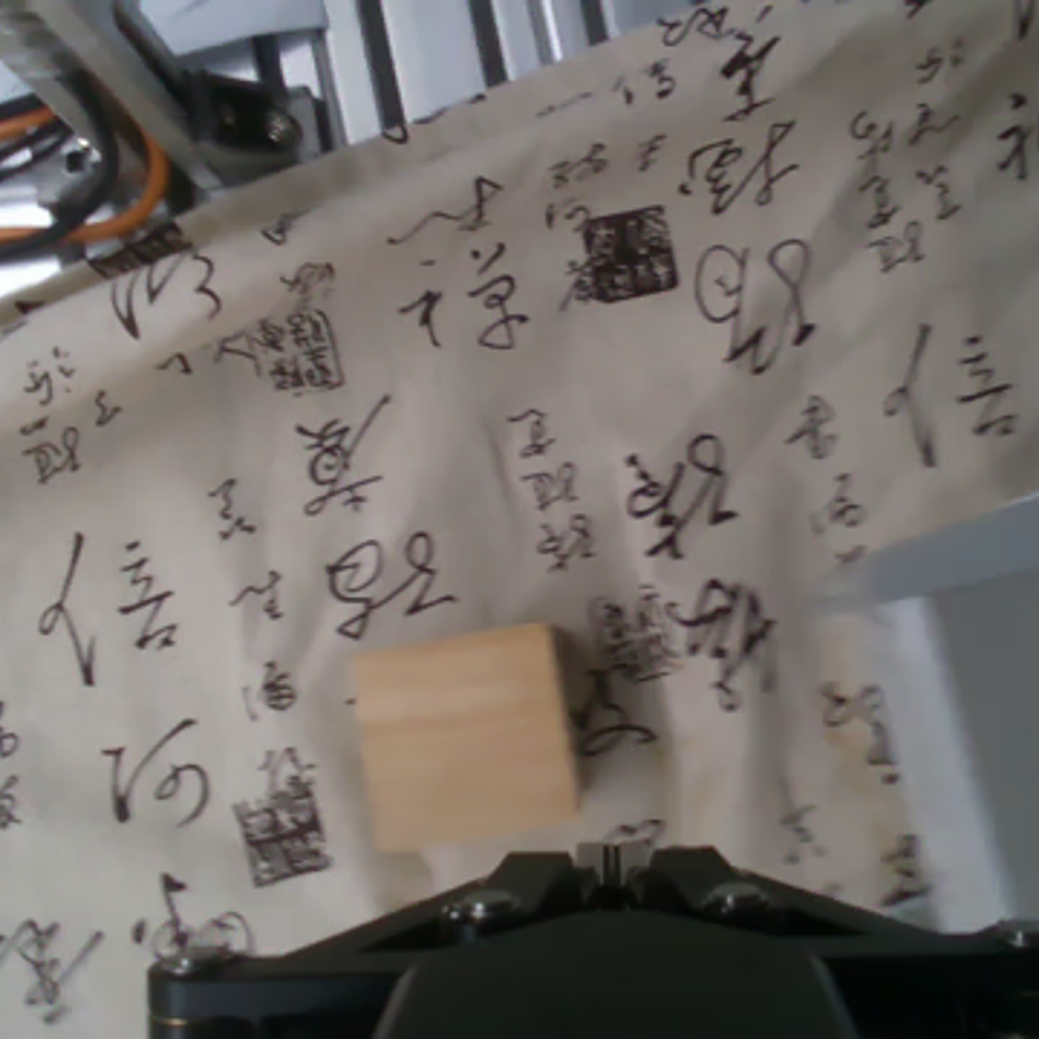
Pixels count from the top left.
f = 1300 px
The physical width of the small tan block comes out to 6.0 cm.
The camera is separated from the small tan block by 38.6 cm.
